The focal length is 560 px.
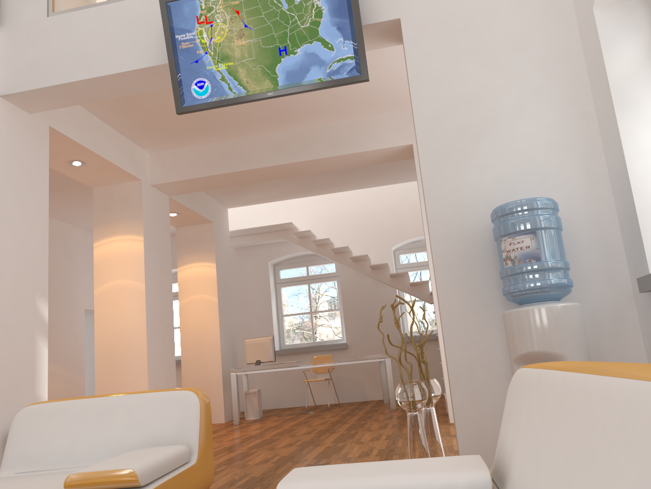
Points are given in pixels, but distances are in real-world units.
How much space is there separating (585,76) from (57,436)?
362 centimetres

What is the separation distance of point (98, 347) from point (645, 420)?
6.43 metres

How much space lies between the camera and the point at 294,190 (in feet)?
29.0

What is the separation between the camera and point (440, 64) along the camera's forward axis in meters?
3.80

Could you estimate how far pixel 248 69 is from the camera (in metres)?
3.93

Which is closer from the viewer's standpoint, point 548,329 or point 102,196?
point 548,329

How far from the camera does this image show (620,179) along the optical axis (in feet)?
10.7

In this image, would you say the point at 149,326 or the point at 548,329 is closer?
the point at 548,329

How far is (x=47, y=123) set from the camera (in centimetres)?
499

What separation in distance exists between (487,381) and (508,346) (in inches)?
14.1

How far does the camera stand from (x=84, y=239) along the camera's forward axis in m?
9.88

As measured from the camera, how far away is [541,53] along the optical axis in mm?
3684

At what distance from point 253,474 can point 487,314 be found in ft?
6.43

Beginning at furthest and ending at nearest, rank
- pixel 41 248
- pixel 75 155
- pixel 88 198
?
1. pixel 88 198
2. pixel 75 155
3. pixel 41 248

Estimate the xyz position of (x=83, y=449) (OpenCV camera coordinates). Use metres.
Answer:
(-1.08, 0.91, 2.51)

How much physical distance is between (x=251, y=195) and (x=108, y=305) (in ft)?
10.4

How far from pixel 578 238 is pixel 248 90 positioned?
93.6 inches

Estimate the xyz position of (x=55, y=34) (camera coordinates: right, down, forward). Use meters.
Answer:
(-2.12, -1.65, 4.43)

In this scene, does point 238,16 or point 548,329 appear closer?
point 548,329

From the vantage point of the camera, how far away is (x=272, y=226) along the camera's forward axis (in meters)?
9.43

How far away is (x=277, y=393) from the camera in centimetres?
1000

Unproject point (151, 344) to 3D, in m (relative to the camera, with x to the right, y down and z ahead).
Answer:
(-1.95, 1.12, 6.31)

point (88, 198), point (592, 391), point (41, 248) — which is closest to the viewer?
point (592, 391)
